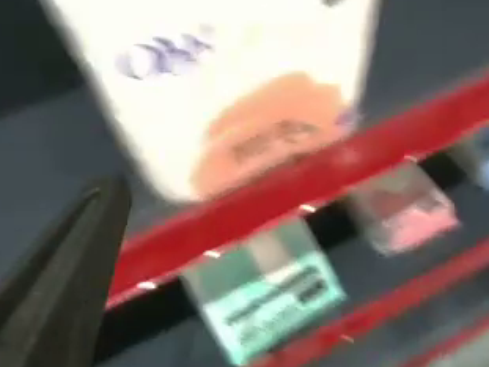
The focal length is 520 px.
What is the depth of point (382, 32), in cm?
38.8
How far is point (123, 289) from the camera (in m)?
0.334
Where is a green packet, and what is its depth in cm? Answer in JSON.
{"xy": [264, 287], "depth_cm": 65.2}
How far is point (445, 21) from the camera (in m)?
0.390
